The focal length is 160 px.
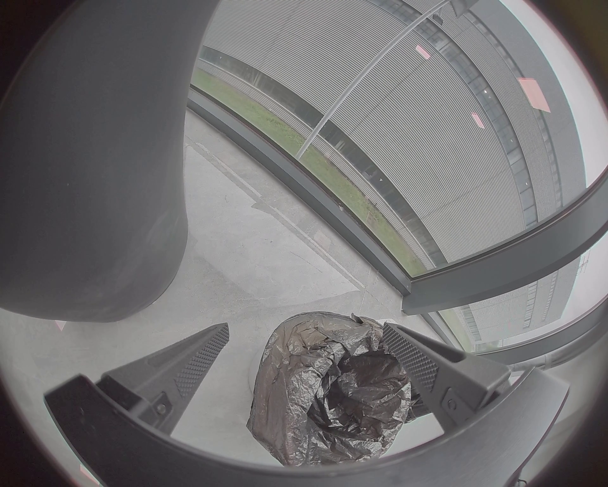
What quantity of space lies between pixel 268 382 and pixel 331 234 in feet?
1.51

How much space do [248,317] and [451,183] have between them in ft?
2.25

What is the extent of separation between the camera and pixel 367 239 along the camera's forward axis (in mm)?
584

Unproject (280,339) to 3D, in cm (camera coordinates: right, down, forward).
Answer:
(-2.8, 11.2, 17.8)

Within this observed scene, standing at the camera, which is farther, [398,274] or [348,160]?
[398,274]

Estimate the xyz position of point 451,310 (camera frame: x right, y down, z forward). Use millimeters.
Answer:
(894, 400, 754)

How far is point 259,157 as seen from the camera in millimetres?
485

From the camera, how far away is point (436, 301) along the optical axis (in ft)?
1.72

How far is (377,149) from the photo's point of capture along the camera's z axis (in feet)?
1.44

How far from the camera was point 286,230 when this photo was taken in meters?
0.46

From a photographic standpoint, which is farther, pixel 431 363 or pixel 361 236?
pixel 361 236

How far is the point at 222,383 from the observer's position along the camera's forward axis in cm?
25.2

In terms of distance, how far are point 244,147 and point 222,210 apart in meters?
0.25

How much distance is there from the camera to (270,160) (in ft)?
1.58

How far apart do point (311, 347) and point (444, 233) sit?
2.137ft

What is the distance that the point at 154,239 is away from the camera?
13.7 cm

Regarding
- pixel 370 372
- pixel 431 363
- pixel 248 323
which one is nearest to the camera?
pixel 431 363

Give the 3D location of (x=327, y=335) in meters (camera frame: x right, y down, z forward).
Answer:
(0.026, 0.100, 0.168)

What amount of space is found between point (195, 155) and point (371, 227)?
64.3 cm

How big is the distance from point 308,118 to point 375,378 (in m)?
0.68

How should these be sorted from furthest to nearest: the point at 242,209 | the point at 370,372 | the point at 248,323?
the point at 242,209
the point at 248,323
the point at 370,372

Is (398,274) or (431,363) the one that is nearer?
(431,363)

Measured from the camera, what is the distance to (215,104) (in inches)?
17.48
